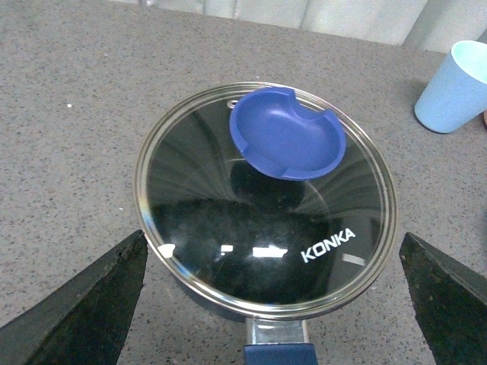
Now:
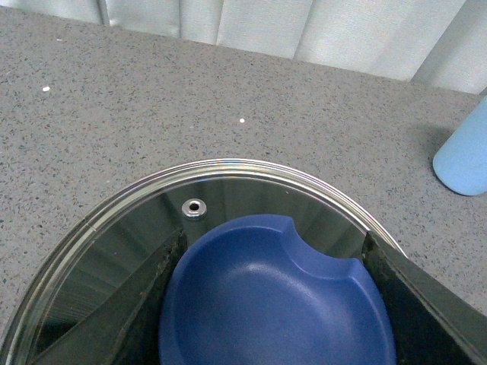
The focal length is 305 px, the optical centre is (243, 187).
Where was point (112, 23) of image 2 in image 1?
[149, 4]
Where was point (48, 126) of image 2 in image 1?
[111, 82]
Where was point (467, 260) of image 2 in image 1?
[436, 178]
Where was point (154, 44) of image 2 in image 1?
[183, 19]
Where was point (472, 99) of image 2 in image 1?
hidden
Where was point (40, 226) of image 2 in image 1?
[115, 147]
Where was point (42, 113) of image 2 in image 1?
[105, 73]
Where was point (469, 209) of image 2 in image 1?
[442, 143]
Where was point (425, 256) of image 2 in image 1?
[403, 175]
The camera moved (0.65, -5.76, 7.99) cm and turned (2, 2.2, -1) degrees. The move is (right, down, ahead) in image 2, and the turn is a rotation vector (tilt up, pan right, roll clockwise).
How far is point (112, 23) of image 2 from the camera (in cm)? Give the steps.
In image 1: (149, 4)
Lens distortion: small
With the camera's turn undone = (149, 4) rotated by (-2, -2.2, 1) degrees = (141, 14)
Shift in x = 141 - 112 = 29 px
Pixels from centre = 141 - 243 = -102 px
Depth = (focal length · move right - pixels from centre · move ahead) / shift = (305 · 0.65 - (-102) · 7.99) / 29 = (198.25 - (-814.98)) / 29 = 1013.23 / 29 = 34.9 cm
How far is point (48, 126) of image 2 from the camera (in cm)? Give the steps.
In image 1: (111, 82)
Lens distortion: small
With the camera's turn undone = (111, 82) rotated by (-2, -2.2, 1) degrees = (100, 90)
Shift in x = 100 - 48 = 52 px
Pixels from centre = 100 - 243 = -143 px
Depth = (focal length · move right - pixels from centre · move ahead) / shift = (305 · 0.65 - (-143) · 7.99) / 52 = (198.25 - (-1142.57)) / 52 = 1340.82 / 52 = 25.8 cm
